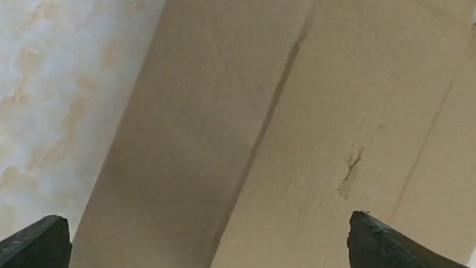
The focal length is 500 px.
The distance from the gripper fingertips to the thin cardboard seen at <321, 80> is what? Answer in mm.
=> Approx. 139 millimetres.
